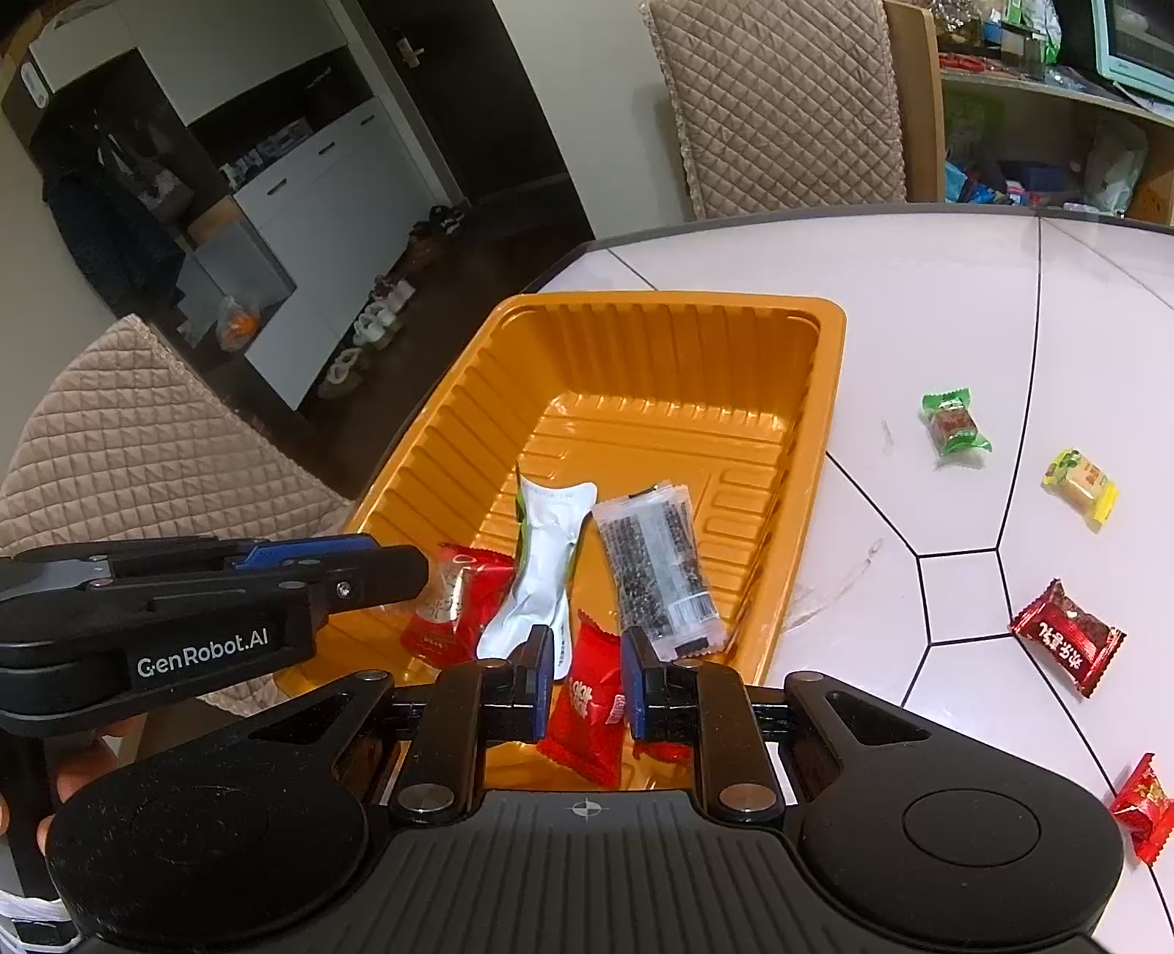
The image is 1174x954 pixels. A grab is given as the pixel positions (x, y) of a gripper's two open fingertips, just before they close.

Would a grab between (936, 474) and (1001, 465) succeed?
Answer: No

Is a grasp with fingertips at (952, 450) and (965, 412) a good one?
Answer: No

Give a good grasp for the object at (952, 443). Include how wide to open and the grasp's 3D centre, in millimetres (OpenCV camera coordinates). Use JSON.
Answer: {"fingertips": [[917, 437], [988, 428]], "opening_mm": 47, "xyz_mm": [202, -41, 252]}

